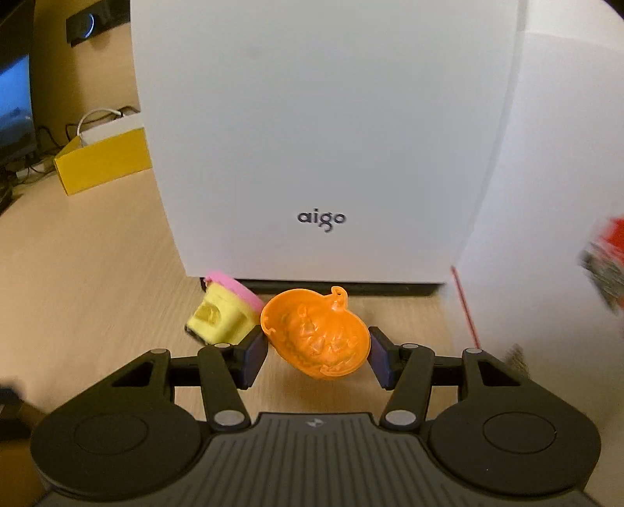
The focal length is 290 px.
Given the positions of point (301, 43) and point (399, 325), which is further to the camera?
point (399, 325)

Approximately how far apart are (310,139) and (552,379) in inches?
6.35

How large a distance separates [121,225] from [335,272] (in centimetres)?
27.6

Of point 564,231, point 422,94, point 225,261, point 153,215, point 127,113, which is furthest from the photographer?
point 127,113

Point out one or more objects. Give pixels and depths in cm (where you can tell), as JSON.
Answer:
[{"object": "orange pumpkin-shaped plastic shell", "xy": [315, 335], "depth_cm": 13.2}, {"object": "wooden desk", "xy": [98, 281], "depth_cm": 22.8}, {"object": "yellow cardboard box", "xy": [103, 162], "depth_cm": 36.0}, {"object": "dark monitor", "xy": [13, 105]}]

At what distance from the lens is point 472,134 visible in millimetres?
131

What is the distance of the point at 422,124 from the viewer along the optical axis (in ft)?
0.43

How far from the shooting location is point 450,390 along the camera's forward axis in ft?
0.53

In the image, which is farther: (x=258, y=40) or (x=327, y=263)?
(x=327, y=263)

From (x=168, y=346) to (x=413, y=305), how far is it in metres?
0.19

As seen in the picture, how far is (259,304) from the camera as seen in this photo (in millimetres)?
176

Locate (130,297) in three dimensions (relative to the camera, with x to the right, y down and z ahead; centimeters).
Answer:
(-16.5, 2.8, 21.7)

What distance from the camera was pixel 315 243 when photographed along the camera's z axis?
0.602 feet

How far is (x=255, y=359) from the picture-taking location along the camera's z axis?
0.11 m

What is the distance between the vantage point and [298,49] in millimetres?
107

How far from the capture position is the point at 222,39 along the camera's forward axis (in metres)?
0.10

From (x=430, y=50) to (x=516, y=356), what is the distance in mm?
154

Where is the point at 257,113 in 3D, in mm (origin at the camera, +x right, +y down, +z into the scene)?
(-30, -76, 129)
